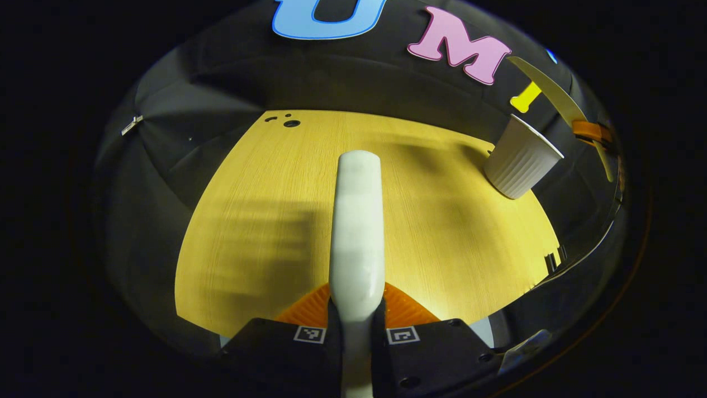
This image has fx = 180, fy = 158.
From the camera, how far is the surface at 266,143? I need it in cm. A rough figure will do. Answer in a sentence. From the viewpoint of this photo, the surface at 266,143 is 41cm away.
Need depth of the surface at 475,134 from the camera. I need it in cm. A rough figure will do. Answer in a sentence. In this image, the depth of the surface at 475,134 is roughly 61cm.
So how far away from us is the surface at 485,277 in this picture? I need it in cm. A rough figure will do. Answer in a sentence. The camera sees the surface at 485,277 at a depth of 24cm.
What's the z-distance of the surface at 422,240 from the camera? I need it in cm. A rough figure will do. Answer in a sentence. Looking through the camera, the surface at 422,240 is about 28cm away.
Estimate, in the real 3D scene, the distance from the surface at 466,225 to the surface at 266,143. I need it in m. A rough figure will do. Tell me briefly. Straight-line distance, the surface at 466,225 to the surface at 266,143: 0.52m.
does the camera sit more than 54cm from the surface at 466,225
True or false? False.
